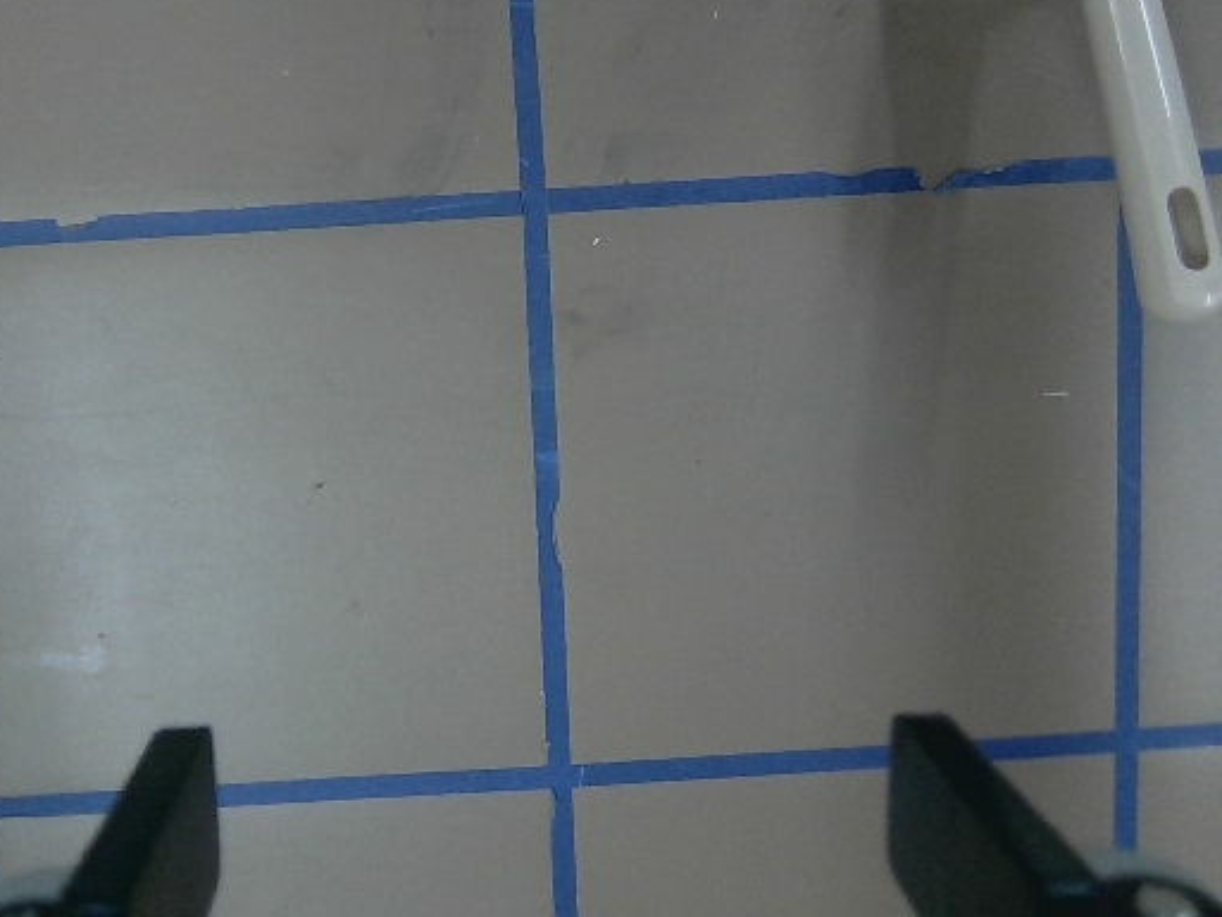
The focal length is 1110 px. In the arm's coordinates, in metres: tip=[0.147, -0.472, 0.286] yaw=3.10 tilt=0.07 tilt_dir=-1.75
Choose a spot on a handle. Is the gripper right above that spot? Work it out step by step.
Handle: at (1166, 203)
Where the gripper would land: (494, 469)
Error right in the picture ≈ 0.217 m
Error up in the picture ≈ 0.095 m
Picture right, in the arm's axes = (cos(yaw), sin(yaw)) = (cos(3.10), sin(3.10)) = (-0.999, 0.042)
Picture up, in the arm's axes = (-sin(yaw), cos(yaw)) = (-0.042, -0.999)
Move = error right × picture right + error up × picture up = 0.217 × (-0.999, 0.042) + 0.095 × (-0.042, -0.999) = (-0.221, -0.086) m
New position = tip + move = (0.147, -0.472) + (-0.221, -0.086) = (-0.074, -0.558) m
Length of the move = √((-0.221)² + (-0.086)²) = 0.237 m
Lined up (within 0.02 m)? 0.237 ≥ 0.02, so no
